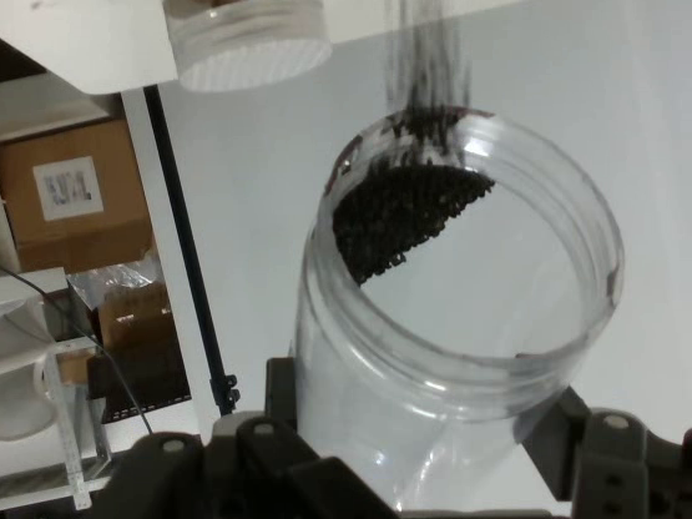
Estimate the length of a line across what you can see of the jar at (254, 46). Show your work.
True size: about 6.3 cm
Opposite edges: (172, 46), (331, 46)
Apparent size = 331 - 172 = 159 px
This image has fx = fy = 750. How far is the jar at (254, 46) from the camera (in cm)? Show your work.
Depth = focal length * true size / apparent size = 750 * 6.3 / 159 = 29.7 cm
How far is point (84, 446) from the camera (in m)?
3.640
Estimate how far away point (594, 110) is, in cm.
100.4
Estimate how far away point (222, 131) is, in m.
1.090
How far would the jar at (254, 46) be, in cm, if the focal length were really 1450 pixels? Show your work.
Depth = focal length * true size / apparent size = 1450 * 6.3 / 159 = 57.5 cm
